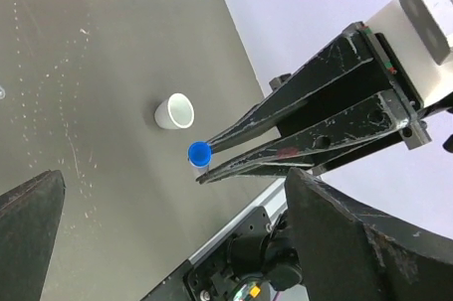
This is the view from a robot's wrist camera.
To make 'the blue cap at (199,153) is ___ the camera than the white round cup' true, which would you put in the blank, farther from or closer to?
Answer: closer to
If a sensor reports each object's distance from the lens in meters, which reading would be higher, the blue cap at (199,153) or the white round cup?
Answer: the white round cup
